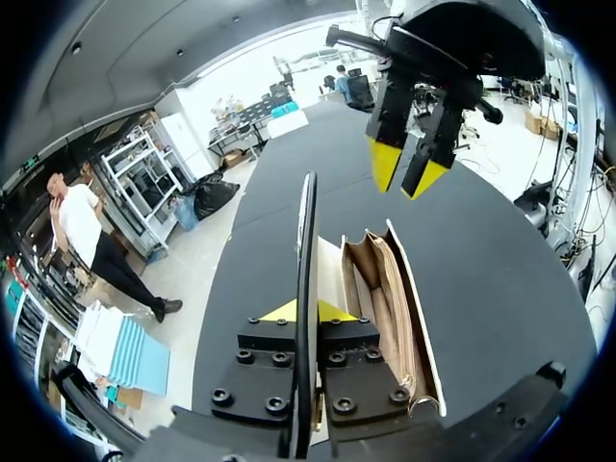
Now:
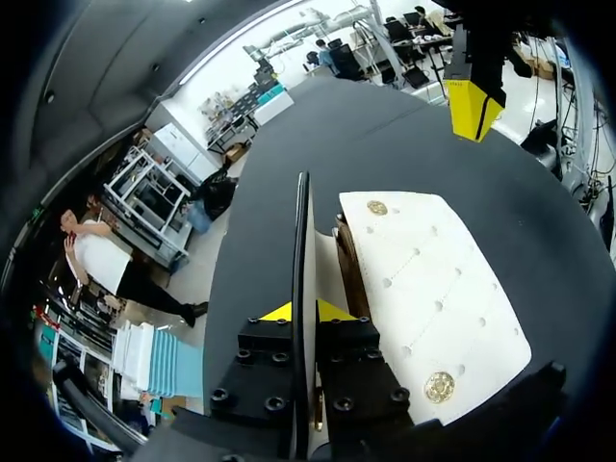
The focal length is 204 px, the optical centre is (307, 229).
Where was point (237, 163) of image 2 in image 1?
[233, 169]
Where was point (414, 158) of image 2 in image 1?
[425, 202]
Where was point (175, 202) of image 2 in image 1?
[166, 193]
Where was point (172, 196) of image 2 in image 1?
[164, 187]
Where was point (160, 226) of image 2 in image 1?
[146, 213]
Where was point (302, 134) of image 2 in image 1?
[317, 156]
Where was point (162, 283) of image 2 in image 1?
[137, 270]
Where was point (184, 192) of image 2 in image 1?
[176, 186]
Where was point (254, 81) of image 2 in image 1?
[269, 92]
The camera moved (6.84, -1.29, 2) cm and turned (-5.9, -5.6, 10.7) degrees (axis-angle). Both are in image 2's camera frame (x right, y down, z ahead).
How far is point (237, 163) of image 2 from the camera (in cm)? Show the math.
Match in image 1: (233, 169)
Lens distortion: too large to triangulate
Estimated depth ≈ 463.1 cm
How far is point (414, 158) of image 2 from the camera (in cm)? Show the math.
Match in image 1: (425, 202)
Lens distortion: too large to triangulate
Estimated depth ≈ 31.4 cm
